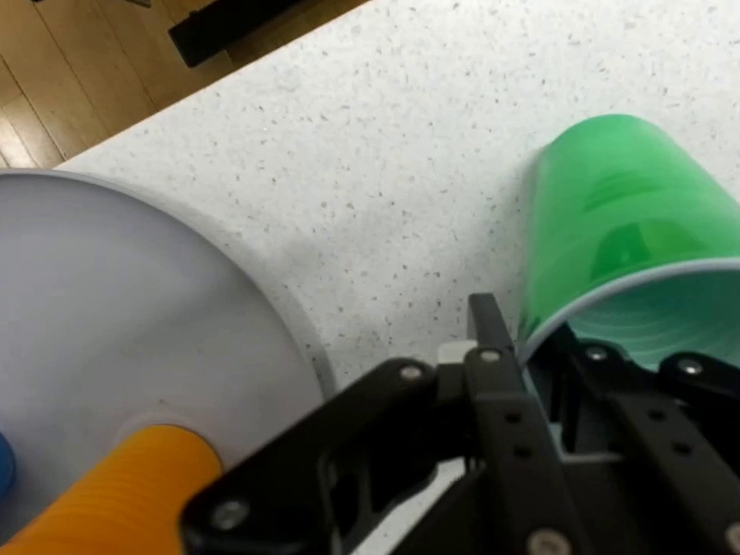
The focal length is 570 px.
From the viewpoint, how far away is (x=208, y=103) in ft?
0.856

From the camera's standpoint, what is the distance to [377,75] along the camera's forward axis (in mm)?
247

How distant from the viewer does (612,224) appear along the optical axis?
0.143 meters

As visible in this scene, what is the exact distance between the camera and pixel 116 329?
0.295 meters

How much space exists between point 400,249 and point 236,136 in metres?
0.091

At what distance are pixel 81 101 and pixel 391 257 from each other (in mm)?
1144

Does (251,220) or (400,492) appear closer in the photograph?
(400,492)

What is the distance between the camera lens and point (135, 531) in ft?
0.751

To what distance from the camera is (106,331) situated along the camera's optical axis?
296mm

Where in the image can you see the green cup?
[634,201]

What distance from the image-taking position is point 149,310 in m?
0.289

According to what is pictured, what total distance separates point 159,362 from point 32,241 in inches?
3.29

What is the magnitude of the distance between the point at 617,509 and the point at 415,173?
19.2cm

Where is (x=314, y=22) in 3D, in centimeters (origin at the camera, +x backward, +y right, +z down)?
(-108.5, -10.5, -48.5)

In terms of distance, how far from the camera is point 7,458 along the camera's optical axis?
32.2cm

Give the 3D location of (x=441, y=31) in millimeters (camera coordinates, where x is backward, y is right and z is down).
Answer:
(-239, 30, -105)

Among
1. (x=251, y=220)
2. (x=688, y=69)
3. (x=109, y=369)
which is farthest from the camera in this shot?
(x=109, y=369)

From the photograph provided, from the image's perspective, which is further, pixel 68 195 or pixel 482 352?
pixel 68 195
